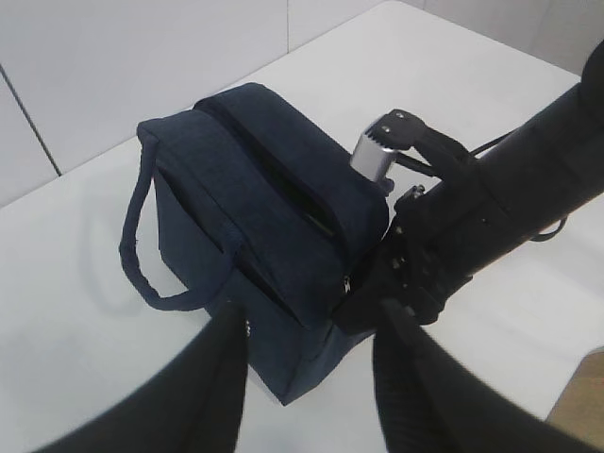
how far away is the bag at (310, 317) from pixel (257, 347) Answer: Just about 8.7 cm.
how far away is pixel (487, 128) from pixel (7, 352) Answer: Just about 61.8 cm.
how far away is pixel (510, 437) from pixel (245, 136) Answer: Just about 29.4 cm.
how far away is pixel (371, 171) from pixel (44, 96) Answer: Just about 36.9 cm.
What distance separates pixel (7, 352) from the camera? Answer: 43.1 cm or so.
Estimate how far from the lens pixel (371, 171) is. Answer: Somewhere near 29.9 cm.
